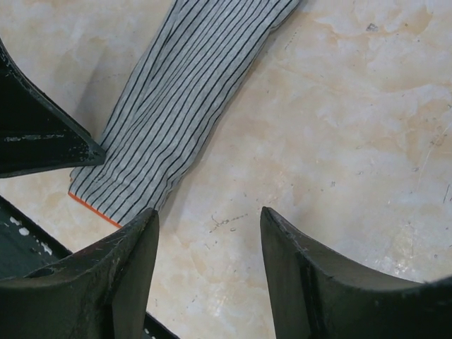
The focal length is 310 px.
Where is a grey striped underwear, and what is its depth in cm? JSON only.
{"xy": [193, 65], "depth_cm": 23.5}
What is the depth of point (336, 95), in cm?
21.2
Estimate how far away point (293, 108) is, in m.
0.221
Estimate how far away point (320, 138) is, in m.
0.213
